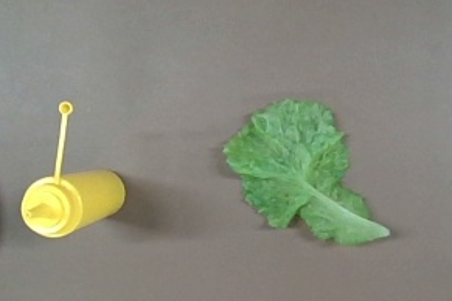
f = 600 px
What is the distance between the camera and the lettuce leaf seen at [302, 171]?
Options: 575 mm | 168 mm | 311 mm | 91 mm
Answer: 575 mm
Tell me how wide the lettuce leaf seen at [302, 171] is.
Options: 65 mm | 262 mm | 104 mm | 165 mm
Answer: 104 mm
